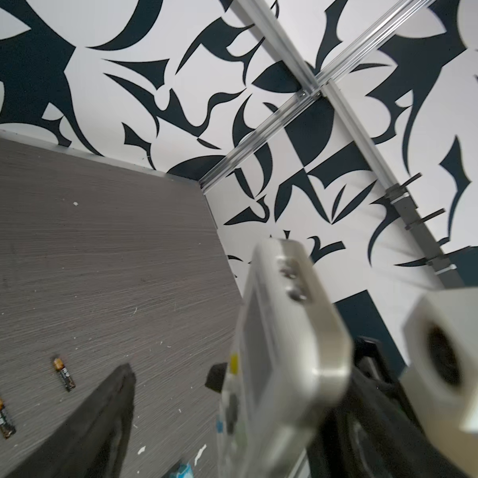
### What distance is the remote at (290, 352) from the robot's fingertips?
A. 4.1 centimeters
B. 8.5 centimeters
A.

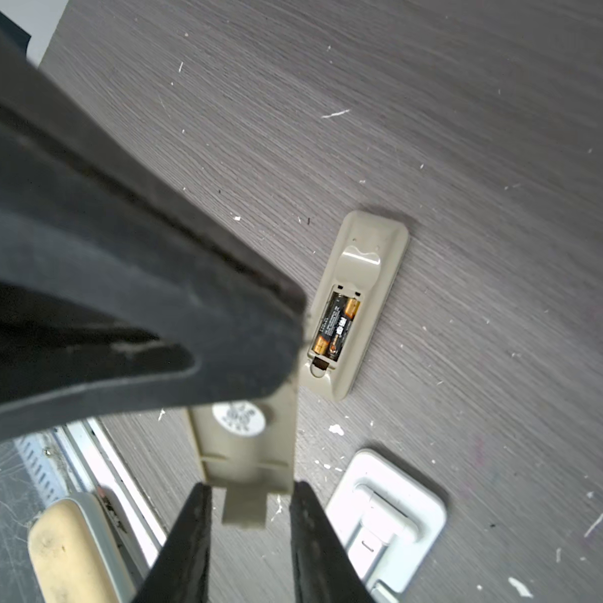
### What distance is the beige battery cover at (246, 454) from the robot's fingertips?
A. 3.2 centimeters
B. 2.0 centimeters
B.

